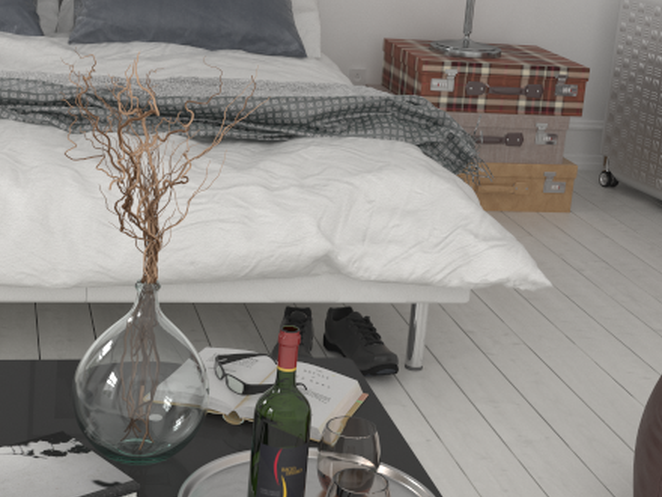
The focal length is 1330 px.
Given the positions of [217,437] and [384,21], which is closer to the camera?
[217,437]

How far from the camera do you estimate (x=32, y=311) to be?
140 inches

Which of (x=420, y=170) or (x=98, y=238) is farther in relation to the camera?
(x=420, y=170)

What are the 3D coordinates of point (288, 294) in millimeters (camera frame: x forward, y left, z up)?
(3175, 102, -107)

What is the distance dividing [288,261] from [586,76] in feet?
7.32

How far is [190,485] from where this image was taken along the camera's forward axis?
2.03 meters

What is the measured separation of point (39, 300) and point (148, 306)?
1.07 metres

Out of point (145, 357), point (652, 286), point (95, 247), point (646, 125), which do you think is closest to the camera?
point (145, 357)

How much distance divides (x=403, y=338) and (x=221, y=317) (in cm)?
50

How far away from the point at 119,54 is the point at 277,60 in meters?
0.54

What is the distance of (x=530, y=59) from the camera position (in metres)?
4.98

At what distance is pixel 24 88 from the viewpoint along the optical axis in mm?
3406

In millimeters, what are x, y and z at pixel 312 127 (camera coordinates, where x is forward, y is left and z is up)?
(3487, 49, 318)

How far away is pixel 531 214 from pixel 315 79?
116 cm

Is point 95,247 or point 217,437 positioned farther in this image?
point 95,247

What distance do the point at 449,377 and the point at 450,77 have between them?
1.67m

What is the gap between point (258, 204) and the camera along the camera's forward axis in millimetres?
3060

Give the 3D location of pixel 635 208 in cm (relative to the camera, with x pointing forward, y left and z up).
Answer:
(520, -118, 16)

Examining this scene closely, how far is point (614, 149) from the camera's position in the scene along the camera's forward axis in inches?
213

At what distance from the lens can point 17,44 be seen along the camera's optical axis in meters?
4.25

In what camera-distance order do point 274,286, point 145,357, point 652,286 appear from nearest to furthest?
1. point 145,357
2. point 274,286
3. point 652,286

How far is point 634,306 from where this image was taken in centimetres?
406

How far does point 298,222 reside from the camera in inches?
120
